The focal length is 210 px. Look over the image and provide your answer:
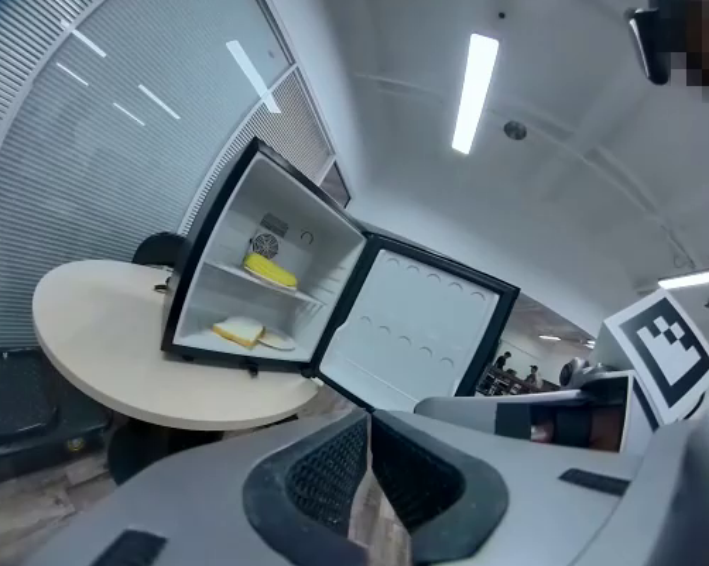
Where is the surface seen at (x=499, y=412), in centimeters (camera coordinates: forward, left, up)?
(9.0, -7.9, -7.0)

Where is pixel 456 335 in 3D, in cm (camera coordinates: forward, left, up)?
(45.5, -23.8, -12.0)

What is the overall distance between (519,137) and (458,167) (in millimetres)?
862

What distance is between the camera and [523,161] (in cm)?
166.3

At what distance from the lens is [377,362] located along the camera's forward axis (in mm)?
505

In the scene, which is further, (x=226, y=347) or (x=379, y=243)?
(x=379, y=243)

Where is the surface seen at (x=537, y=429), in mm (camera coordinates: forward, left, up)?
(76, -98, -78)

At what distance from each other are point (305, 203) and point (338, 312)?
30.2cm

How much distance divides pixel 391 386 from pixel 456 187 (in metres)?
2.88

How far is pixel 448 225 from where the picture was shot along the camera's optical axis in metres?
2.70

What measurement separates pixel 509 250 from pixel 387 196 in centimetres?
184.3

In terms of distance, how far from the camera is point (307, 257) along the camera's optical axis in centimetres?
73.3

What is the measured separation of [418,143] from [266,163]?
2.57 metres

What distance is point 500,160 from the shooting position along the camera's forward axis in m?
1.83

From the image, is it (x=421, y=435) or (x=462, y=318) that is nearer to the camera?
(x=421, y=435)

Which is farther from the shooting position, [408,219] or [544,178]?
[408,219]

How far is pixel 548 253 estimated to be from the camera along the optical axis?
84.01 inches

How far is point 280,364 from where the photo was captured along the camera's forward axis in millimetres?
532

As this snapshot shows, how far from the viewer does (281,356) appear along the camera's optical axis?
1.755 feet

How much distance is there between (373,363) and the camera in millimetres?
507

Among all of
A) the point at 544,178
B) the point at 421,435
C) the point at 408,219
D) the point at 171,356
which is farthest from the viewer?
the point at 408,219

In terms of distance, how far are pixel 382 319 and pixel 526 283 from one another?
266.1cm

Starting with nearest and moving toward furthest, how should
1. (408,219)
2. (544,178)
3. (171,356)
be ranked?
1. (171,356)
2. (544,178)
3. (408,219)
